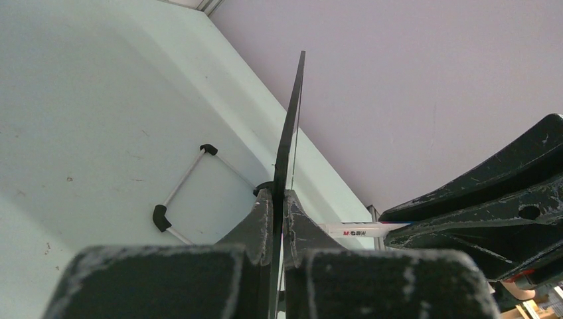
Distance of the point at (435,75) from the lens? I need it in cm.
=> ~69.7 cm
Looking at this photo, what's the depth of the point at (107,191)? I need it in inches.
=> ~9.8 in
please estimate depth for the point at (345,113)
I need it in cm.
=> ~77.7 cm
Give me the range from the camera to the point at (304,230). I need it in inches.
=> ~3.6 in
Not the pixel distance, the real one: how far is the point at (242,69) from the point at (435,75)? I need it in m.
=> ~0.475 m
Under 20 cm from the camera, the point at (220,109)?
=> no
